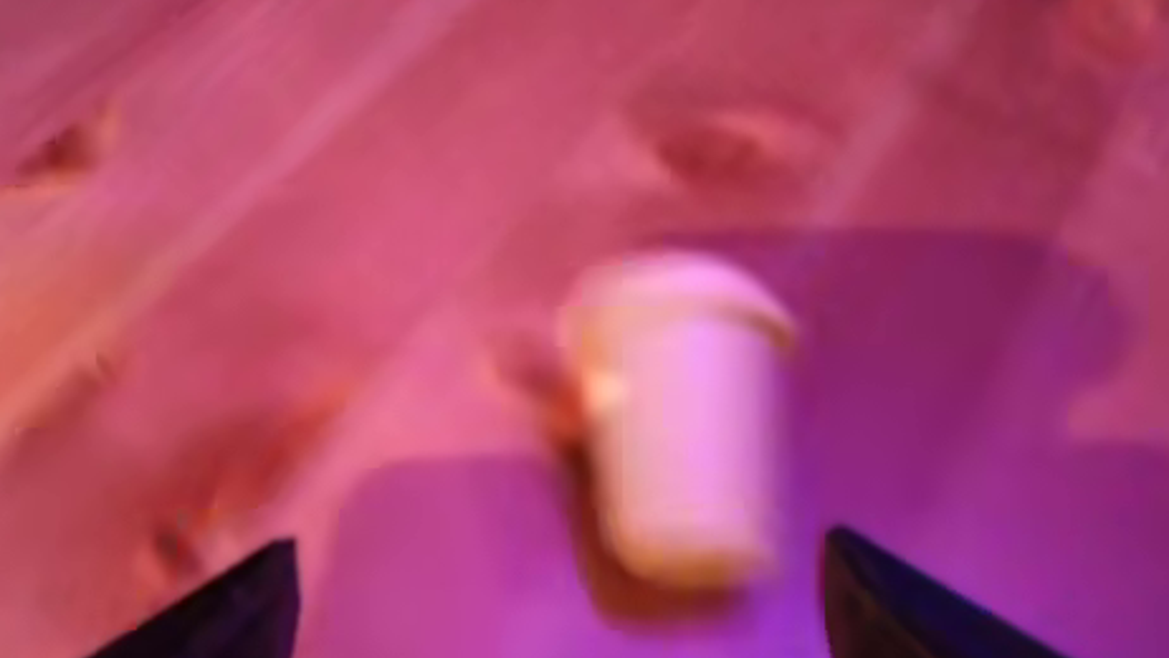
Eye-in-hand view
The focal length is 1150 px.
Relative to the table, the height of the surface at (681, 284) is 34 mm.
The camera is 177 mm above the table.
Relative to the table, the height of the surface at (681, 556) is 17 mm.
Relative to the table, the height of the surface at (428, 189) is 0 mm.
